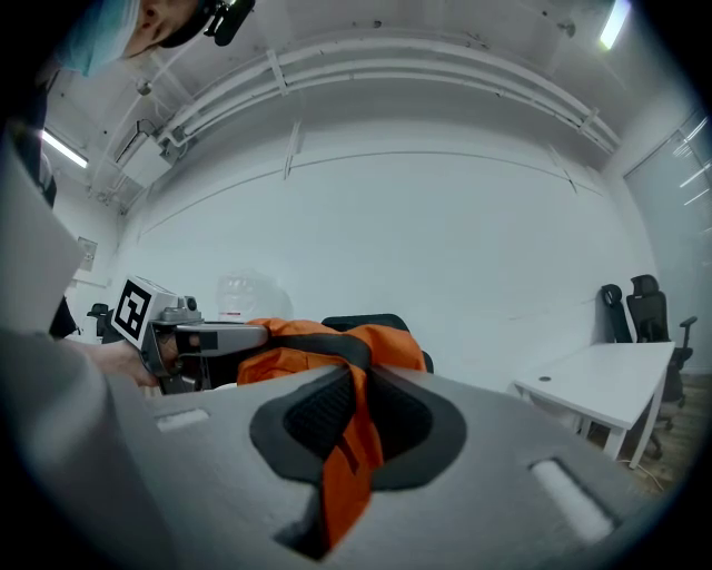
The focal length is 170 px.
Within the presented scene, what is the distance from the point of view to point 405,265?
0.80 m

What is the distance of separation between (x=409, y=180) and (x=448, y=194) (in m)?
0.24

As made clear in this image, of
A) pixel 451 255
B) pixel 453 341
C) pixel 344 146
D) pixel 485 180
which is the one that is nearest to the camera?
pixel 453 341

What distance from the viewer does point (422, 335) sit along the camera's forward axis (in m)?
0.72

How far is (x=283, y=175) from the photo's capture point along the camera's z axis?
40.33 inches

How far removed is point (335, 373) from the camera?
9.5cm

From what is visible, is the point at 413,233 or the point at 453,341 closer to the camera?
the point at 453,341

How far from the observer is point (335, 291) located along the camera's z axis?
810 mm

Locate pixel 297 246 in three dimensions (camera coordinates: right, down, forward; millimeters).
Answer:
(-333, -188, 885)

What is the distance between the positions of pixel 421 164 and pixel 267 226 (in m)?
1.05

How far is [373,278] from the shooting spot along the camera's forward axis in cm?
80.3

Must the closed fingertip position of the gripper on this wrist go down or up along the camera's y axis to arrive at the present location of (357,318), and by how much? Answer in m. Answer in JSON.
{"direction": "down", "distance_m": 0.106}

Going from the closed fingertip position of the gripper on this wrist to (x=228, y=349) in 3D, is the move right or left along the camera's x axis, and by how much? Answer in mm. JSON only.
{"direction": "left", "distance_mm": 130}

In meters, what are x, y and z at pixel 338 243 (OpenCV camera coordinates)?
(-0.102, -0.196, 0.861)

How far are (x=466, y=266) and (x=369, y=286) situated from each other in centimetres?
50.1

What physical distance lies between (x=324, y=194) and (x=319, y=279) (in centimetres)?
52.9

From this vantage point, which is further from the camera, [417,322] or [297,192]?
[297,192]

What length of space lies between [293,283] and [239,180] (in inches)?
41.54

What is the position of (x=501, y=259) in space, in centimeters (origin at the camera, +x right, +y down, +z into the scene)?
(77.1, -11.3, 75.0)

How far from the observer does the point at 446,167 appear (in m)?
0.90

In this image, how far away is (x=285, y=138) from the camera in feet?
3.70

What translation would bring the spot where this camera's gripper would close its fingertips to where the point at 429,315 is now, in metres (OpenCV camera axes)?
(0.338, 0.108, 0.631)

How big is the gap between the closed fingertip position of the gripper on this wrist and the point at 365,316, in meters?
0.60

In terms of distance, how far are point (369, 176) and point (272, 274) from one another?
81.6 centimetres

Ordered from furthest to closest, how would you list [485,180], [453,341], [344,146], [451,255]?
[344,146] > [485,180] > [451,255] > [453,341]

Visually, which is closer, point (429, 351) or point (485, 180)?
point (429, 351)

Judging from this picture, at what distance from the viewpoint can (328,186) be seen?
0.95 meters
